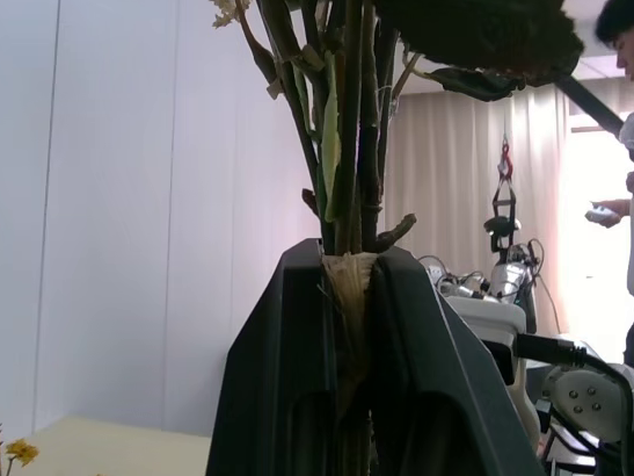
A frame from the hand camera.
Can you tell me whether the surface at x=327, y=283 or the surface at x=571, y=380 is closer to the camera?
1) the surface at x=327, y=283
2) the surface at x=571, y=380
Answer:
1)
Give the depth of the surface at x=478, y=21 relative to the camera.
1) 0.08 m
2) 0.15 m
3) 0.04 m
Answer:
1)
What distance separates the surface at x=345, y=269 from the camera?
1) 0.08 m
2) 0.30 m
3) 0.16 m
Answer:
1)
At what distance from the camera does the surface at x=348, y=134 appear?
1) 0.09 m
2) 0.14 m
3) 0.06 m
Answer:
1)
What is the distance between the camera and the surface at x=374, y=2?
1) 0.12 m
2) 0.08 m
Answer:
2)
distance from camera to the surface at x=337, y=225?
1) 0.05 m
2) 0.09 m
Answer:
2)
